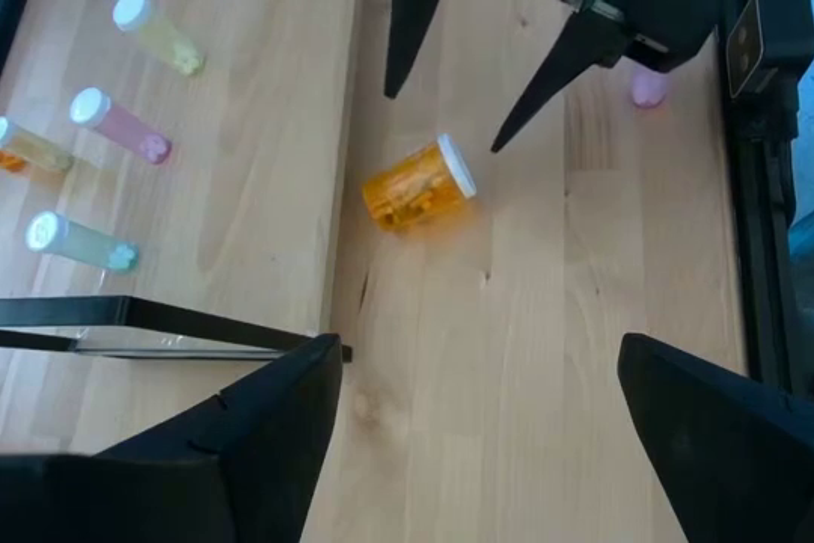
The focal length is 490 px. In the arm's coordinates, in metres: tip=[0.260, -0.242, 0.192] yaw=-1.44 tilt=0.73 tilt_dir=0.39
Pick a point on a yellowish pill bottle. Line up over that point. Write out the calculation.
Yellowish pill bottle: pixel (416, 190)
Where the gripper would land: (527, 419)
Offset right in the image ~ -0.058 m
Offset up in the image ~ 0.141 m
Image right, in the arm's axes = (cos(yaw), sin(yaw)) = (cos(-1.44), sin(-1.44)) = (0.130, -0.991)
Image up, in the arm's axes = (-sin(yaw), cos(yaw)) = (0.991, 0.130)
Move = offset right * image right + offset up * image up = -0.058 * (0.130, -0.991) + 0.141 * (0.991, 0.130) = (0.132, 0.076) m
New position = tip + move = (0.260, -0.242) + (0.132, 0.076) = (0.392, -0.166) m
Distance to move = sqrt(0.132**2 + 0.076**2) = 0.152 m
Lined up before the move (within 0.02 m)? 0.152 >= 0.02, so no
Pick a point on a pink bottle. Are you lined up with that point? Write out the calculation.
Pink bottle: pixel (98, 113)
Where the gripper would land: (527, 419)
Offset right in the image ~ -0.263 m
Offset up in the image ~ 0.194 m
Image right, in the arm's axes = (cos(yaw), sin(yaw)) = (cos(-1.44), sin(-1.44)) = (0.130, -0.991)
Image up, in the arm's axes = (-sin(yaw), cos(yaw)) = (0.991, 0.130)
Move = offset right * image right + offset up * image up = -0.263 * (0.130, -0.991) + 0.194 * (0.991, 0.130) = (0.158, 0.286) m
New position = tip + move = (0.260, -0.242) + (0.158, 0.286) = (0.418, 0.044) m
Distance to move = sqrt(0.158**2 + 0.286**2) = 0.327 m
Lined up (within 0.02 m)? 0.327 >= 0.02, so no
